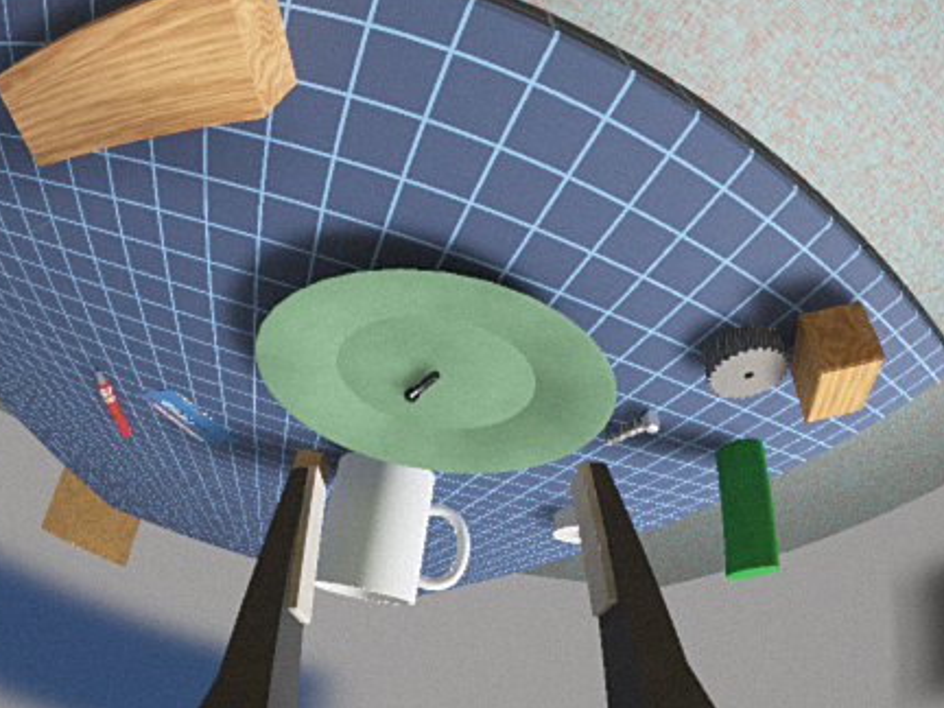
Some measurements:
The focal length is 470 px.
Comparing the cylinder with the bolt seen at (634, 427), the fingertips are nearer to the bolt.
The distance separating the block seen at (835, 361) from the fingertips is seven inches.
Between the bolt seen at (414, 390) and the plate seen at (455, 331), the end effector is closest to the plate.
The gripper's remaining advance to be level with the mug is three inches.
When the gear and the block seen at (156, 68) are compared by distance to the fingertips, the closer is the block.
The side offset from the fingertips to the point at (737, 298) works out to five inches right.
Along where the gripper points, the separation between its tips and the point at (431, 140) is four inches.
